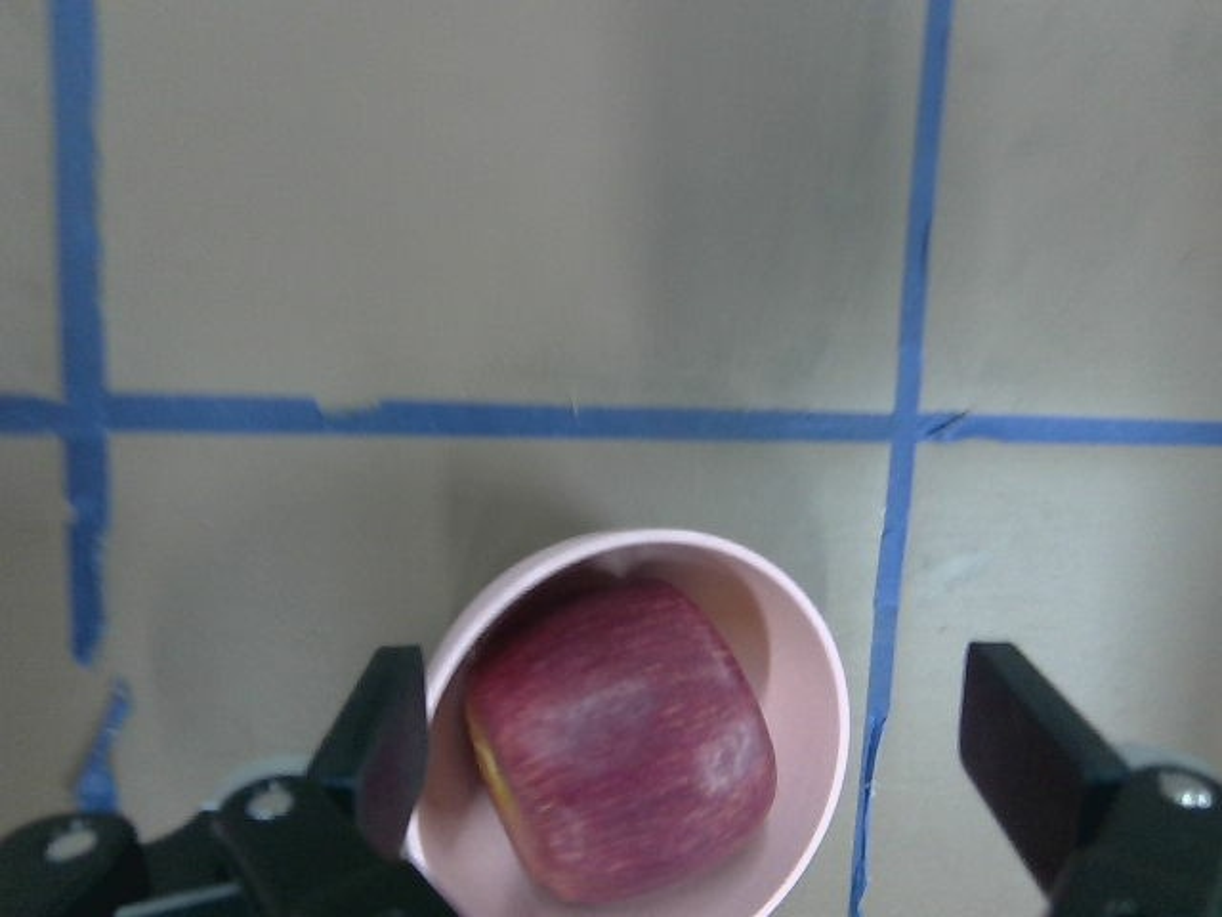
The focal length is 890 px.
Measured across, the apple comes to 7.2 cm.
